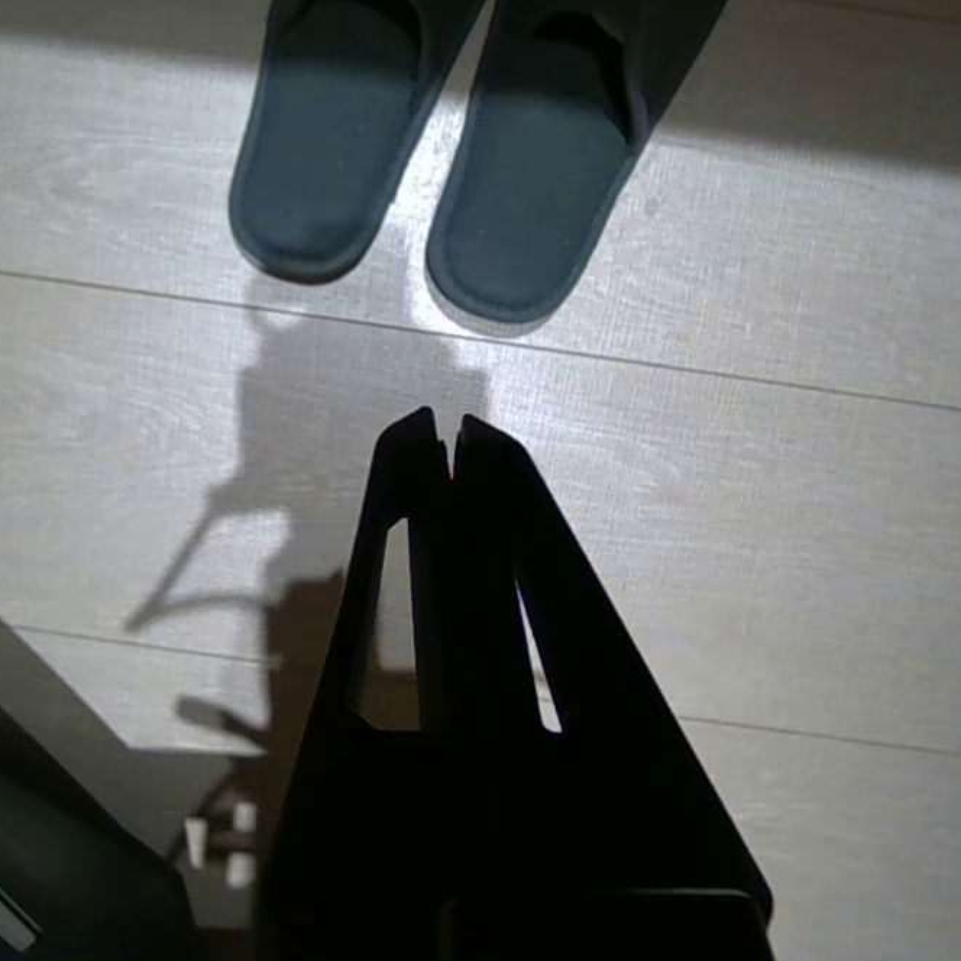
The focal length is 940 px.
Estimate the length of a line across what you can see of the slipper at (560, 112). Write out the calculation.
True size ≈ 9.2 cm
Edges: (477, 75), (642, 150)
Size in the image = sqrt((642 - 477)^2 + (150 - 75)^2) = 181 px
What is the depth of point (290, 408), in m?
0.512
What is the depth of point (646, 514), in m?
0.520
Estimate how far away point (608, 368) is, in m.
0.508
